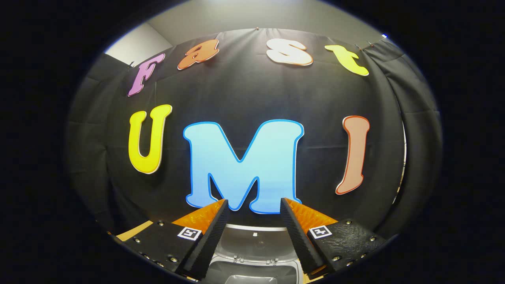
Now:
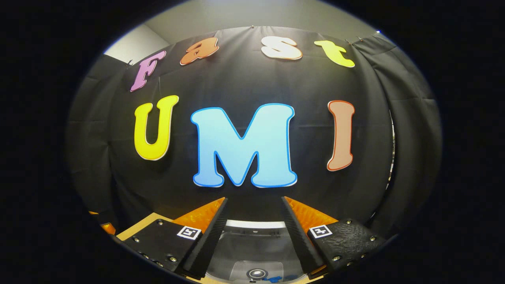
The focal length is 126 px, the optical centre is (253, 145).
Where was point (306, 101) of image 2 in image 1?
[317, 116]
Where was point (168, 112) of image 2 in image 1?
[161, 124]
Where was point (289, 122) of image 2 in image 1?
[297, 143]
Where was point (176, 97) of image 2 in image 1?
[170, 107]
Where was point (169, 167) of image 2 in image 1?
[163, 182]
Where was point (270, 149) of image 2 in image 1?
[273, 175]
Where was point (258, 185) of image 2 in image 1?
[257, 211]
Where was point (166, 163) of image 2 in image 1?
[159, 178]
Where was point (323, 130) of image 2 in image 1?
[335, 151]
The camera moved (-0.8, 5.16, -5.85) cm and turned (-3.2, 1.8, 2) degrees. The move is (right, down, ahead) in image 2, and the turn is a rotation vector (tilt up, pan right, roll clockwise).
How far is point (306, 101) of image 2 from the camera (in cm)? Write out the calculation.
Match in image 1: (317, 116)
Lens distortion: too large to triangulate
Depth by eye: about 37.5 cm
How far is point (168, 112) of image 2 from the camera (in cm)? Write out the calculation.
Match in image 1: (161, 124)
Lens distortion: too large to triangulate
Depth by eye: about 40.3 cm
